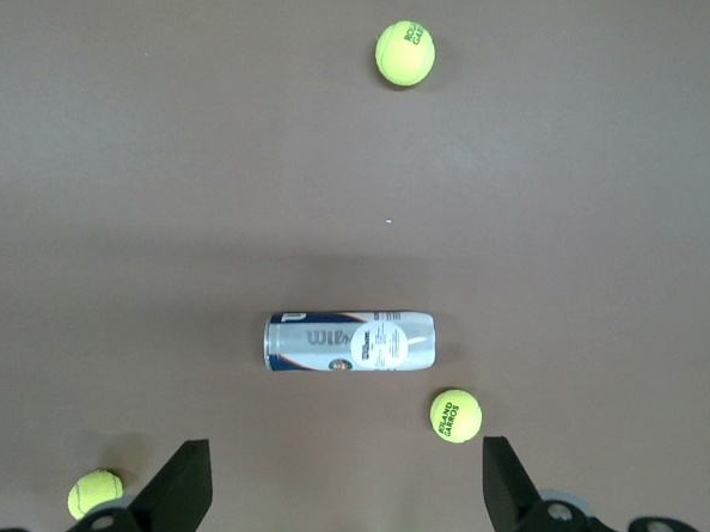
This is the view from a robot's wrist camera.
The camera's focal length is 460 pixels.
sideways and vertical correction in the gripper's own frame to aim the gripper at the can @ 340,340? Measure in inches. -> left: 1.3, down: 2.5
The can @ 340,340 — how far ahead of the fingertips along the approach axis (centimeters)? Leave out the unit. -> 40.0
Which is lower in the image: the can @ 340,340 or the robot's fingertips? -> the robot's fingertips
